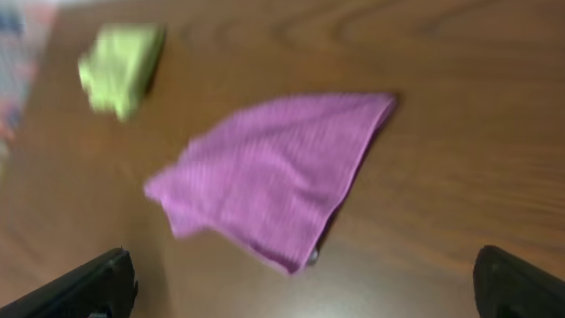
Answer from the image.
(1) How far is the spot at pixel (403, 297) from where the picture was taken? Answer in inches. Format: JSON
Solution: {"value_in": 12.8}
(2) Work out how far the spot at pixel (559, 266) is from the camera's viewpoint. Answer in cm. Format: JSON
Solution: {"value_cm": 26.7}
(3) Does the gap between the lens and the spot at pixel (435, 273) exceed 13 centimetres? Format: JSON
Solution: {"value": true}
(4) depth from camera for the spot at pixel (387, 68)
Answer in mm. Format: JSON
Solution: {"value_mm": 376}
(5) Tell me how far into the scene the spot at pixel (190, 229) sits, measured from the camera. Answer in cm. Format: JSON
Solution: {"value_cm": 48.5}
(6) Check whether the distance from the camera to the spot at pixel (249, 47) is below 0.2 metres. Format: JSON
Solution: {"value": false}
